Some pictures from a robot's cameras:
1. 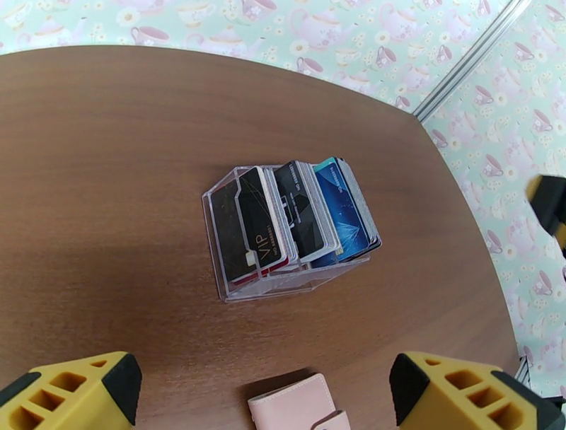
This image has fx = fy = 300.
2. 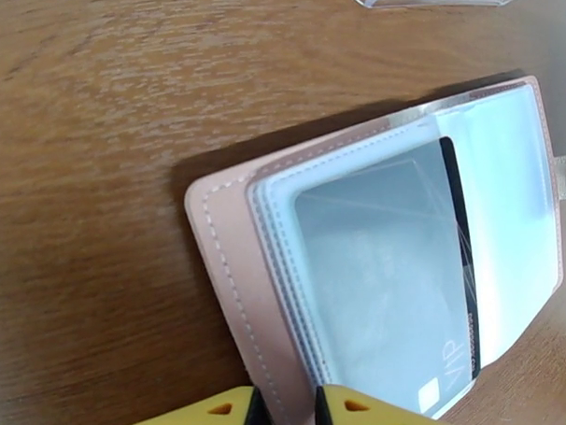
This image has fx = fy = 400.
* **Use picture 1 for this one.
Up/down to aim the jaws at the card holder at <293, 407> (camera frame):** Down
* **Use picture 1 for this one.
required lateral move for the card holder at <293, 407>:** Right
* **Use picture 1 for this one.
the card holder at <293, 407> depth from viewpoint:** 20 cm
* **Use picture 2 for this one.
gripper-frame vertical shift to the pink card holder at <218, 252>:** Up by 4 cm
